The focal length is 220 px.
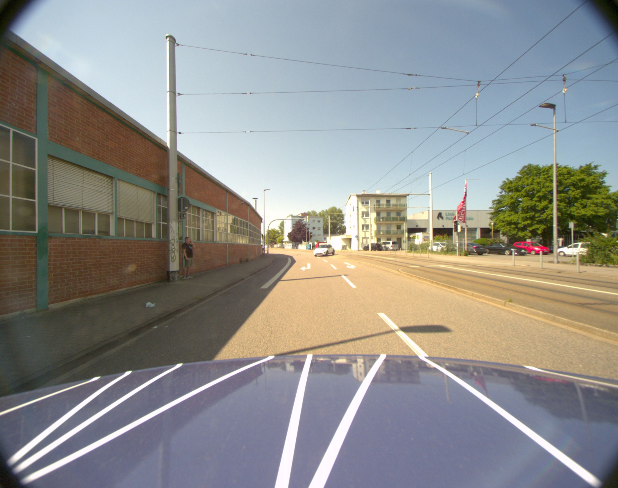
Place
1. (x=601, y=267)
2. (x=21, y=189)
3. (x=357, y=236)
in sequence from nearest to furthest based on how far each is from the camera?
(x=21, y=189)
(x=601, y=267)
(x=357, y=236)

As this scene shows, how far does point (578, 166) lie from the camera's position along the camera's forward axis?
28.4 metres

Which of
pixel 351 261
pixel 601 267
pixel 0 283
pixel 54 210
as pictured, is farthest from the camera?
pixel 351 261

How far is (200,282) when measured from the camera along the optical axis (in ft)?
29.8

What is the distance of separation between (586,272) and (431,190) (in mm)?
17805

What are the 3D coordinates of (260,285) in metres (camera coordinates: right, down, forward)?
(-2.11, 1.66, 9.23)

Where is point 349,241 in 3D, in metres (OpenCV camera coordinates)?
(9.55, -1.30, 52.85)

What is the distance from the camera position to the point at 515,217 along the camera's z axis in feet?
96.3

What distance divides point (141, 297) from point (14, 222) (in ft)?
10.1

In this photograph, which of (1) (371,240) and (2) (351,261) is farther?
(1) (371,240)

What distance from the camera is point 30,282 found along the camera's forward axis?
4.36 m

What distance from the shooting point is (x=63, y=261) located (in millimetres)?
4964

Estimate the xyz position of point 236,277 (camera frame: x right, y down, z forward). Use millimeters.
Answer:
(-3601, 1546, 10650)

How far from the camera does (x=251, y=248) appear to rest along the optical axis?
67.8 ft

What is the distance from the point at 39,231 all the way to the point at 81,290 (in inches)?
64.3

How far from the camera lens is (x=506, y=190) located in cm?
3341

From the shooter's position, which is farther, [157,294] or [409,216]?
[409,216]

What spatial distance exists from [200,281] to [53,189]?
5381 millimetres

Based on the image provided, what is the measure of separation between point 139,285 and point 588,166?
155ft

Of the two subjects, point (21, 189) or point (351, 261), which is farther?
point (351, 261)

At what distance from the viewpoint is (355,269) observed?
45.9 ft

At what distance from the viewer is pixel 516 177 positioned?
1216 inches

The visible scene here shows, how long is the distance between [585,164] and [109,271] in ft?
157
